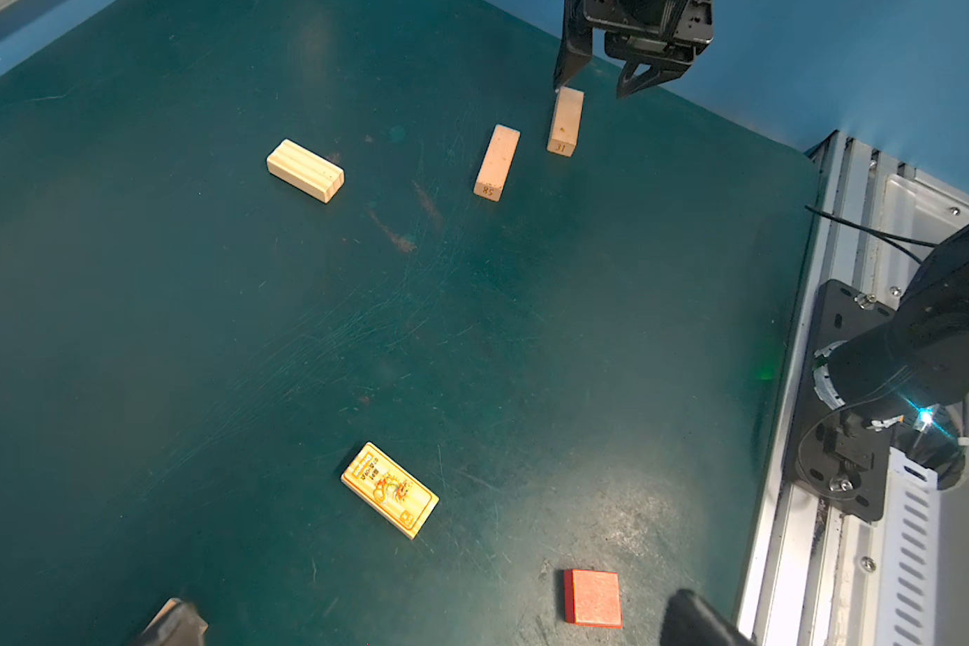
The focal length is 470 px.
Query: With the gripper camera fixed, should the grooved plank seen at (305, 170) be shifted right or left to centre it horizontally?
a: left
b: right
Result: b
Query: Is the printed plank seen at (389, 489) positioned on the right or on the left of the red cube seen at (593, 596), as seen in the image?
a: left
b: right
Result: a
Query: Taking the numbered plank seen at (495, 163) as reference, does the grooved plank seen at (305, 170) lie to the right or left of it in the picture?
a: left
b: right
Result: a
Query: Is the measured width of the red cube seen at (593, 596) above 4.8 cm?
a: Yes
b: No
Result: b
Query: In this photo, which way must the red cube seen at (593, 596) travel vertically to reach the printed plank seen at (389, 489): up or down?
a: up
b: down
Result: a
